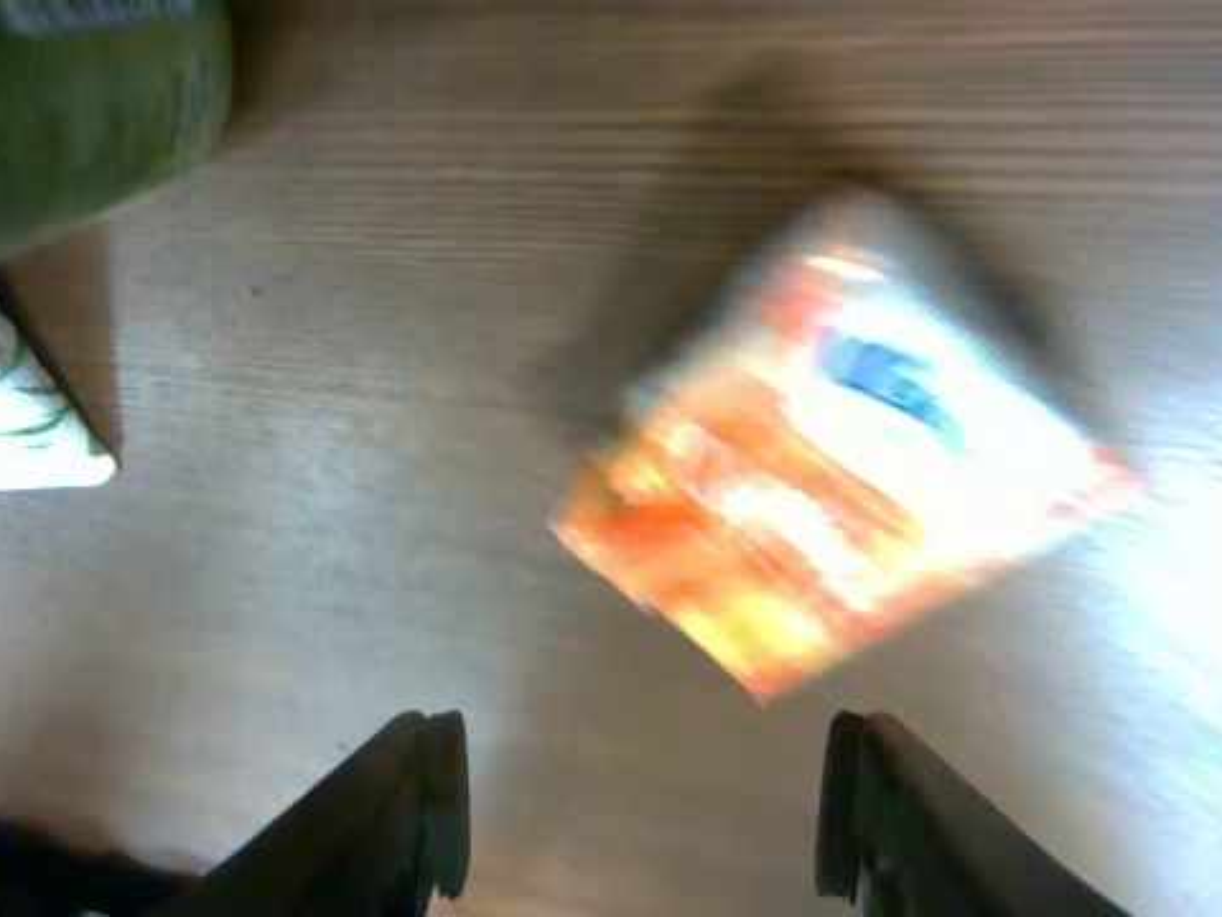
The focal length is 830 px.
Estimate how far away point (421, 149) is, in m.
0.139
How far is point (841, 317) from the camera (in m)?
0.108
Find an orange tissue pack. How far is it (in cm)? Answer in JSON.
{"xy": [846, 467], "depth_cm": 11.5}
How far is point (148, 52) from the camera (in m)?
0.114
